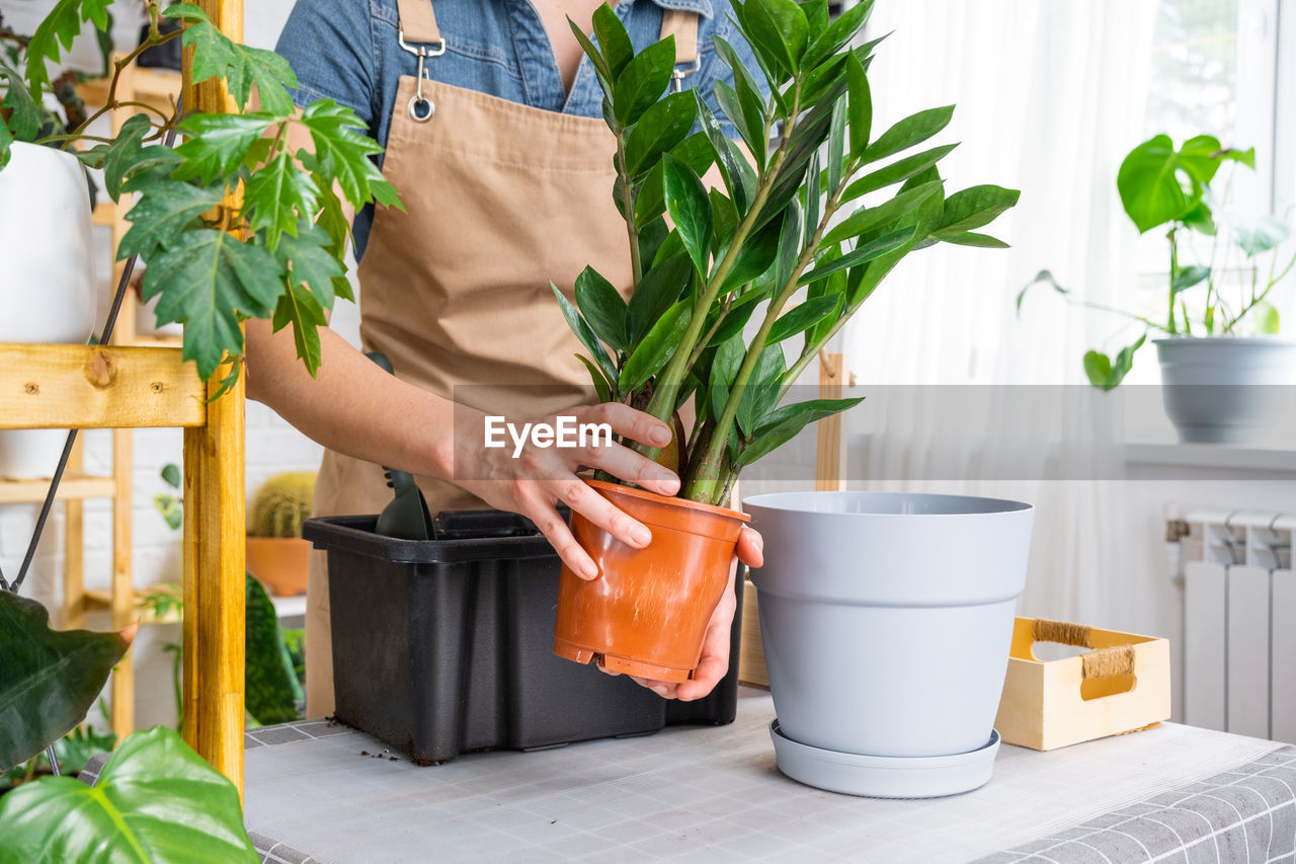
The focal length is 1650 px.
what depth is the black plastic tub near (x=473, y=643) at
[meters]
1.26 meters

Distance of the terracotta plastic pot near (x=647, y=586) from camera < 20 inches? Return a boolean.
False

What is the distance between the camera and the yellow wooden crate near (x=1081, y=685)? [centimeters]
141 centimeters

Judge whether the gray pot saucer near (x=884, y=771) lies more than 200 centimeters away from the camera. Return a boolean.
False

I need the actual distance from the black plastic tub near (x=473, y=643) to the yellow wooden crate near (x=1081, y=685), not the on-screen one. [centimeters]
53 centimeters

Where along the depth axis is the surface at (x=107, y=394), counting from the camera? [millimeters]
941 millimeters

